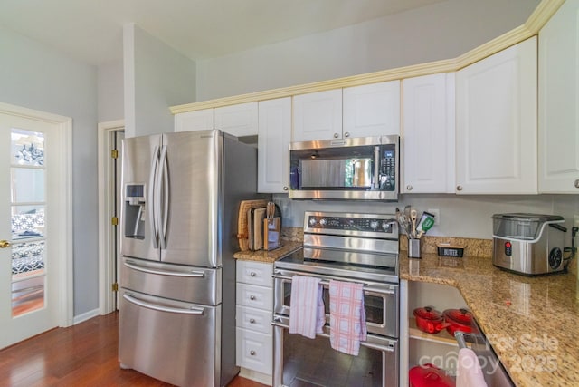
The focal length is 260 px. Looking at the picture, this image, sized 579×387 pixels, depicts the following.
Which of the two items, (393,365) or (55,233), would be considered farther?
(55,233)

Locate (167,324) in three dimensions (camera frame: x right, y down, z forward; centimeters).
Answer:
(-86, 92, 185)

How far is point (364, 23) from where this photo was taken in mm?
2277

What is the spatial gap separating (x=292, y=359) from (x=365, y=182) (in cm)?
132

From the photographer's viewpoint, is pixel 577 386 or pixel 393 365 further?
pixel 393 365

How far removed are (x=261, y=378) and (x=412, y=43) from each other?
2.85 metres

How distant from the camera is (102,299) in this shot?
9.91 ft

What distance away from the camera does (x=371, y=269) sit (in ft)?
5.33

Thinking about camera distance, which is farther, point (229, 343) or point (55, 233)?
point (55, 233)

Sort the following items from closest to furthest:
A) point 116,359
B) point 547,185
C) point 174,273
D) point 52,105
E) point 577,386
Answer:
point 577,386 → point 547,185 → point 174,273 → point 116,359 → point 52,105

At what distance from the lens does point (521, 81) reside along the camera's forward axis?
141cm

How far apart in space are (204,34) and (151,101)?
80 cm

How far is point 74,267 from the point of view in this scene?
279 centimetres

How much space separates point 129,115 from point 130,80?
302 millimetres

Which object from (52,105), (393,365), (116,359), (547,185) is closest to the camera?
(547,185)

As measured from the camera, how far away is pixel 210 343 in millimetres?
1758

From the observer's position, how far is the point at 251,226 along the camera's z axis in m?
2.01

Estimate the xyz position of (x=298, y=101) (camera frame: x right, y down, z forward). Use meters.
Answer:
(0.07, -0.75, 2.14)

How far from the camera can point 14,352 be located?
2.28m

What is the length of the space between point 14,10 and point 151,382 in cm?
306

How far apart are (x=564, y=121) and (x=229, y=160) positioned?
179 cm

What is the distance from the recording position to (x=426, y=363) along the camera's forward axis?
6.21 ft

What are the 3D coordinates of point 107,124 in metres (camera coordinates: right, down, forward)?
(-2.06, -0.78, 2.97)
